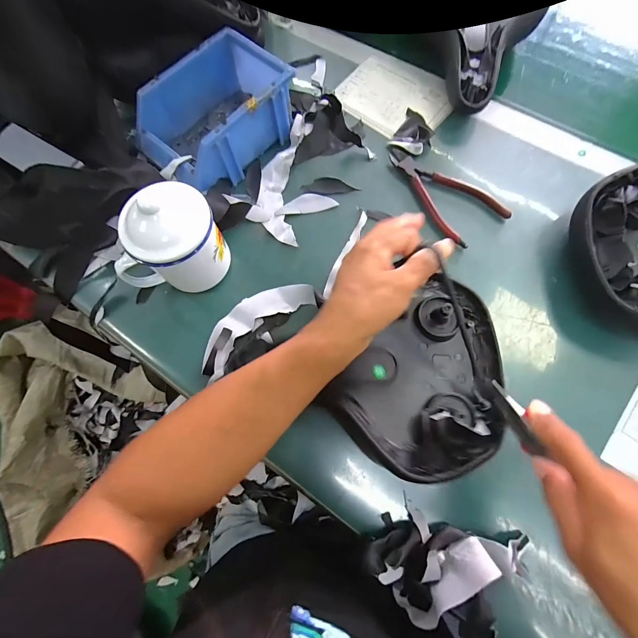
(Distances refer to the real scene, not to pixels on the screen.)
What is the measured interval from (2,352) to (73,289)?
20.44 inches

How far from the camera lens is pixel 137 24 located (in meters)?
0.444

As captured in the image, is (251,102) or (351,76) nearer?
(251,102)

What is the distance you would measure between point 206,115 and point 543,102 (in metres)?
0.498

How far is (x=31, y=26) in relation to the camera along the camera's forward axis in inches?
13.15

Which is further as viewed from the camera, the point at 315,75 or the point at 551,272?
the point at 315,75

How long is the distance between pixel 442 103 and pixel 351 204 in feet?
0.679

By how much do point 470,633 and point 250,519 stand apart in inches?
10.36

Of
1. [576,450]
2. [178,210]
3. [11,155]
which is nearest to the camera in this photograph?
[576,450]

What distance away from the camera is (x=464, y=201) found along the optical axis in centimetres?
39.6

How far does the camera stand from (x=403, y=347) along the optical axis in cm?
29.6

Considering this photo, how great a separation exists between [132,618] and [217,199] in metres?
0.362

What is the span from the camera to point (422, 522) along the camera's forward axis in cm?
28.4

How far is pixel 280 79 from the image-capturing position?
1.197ft

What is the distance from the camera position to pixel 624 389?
1.056ft

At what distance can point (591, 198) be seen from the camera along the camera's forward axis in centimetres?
33.4

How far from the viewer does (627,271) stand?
0.303 meters

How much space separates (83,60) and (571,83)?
64.1 cm

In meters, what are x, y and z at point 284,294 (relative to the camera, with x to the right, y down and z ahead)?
(-0.039, -0.027, 0.358)

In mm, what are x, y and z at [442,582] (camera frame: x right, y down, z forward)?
(99, 212, 257)

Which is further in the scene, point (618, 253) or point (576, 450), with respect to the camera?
point (618, 253)

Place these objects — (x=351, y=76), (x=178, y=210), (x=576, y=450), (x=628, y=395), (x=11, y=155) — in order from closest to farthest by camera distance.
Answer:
(x=576, y=450), (x=178, y=210), (x=628, y=395), (x=11, y=155), (x=351, y=76)

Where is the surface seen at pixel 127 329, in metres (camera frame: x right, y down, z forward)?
(-0.217, 0.012, 0.362)
